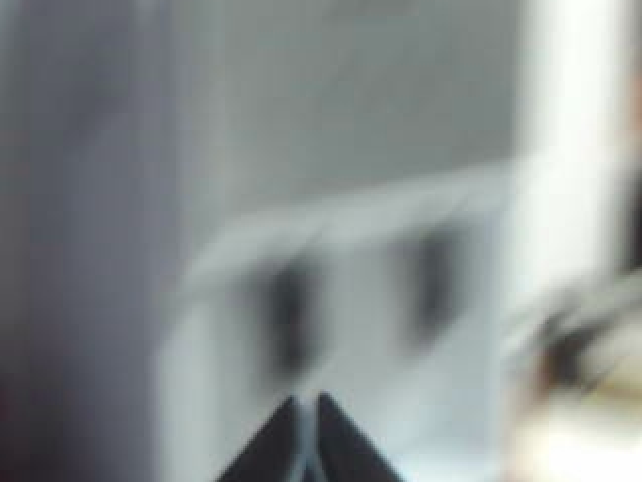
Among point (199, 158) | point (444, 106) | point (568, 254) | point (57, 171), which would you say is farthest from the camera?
point (568, 254)

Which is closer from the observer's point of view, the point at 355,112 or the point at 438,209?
the point at 355,112

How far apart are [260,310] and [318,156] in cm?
9.6

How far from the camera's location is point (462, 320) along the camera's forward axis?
62.7cm

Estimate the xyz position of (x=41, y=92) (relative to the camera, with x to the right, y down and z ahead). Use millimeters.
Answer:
(-202, -108, 657)

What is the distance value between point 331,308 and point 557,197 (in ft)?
1.65

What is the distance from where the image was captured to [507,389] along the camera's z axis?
629 millimetres

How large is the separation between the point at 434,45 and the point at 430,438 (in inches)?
11.61

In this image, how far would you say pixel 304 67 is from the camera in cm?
46.3

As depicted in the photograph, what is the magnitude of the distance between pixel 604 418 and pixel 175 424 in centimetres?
37.7

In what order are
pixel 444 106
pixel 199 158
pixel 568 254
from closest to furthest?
pixel 199 158 → pixel 444 106 → pixel 568 254

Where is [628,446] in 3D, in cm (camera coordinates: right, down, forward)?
(22.7, 15.1, 69.2)

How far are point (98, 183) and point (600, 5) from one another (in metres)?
0.60

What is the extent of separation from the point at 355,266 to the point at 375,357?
7.8 cm

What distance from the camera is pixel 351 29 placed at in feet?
1.54

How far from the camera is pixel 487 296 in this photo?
2.016 feet

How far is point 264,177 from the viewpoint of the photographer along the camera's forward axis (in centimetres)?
46.8

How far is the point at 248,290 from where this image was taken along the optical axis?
512 millimetres

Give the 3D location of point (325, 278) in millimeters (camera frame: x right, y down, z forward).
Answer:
(2, 22, 532)

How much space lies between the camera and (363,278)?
1.860 ft

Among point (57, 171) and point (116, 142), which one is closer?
point (116, 142)

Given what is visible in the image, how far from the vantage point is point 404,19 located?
0.48 meters
